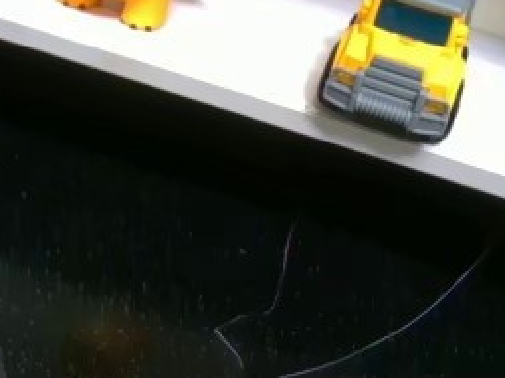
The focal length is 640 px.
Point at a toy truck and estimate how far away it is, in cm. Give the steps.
Pixel: (395, 72)
Edge pixels: (353, 18), (467, 57)
Apparent span = √((467 - 353)² + (57 - 18)²) = 120 px
True span ≈ 5.3 cm
Depth = focal length · true span / apparent span = 640 · 5.3 / 120 = 28.3 cm
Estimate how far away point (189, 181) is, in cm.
39.7
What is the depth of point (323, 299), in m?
0.336
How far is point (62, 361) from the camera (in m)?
0.274
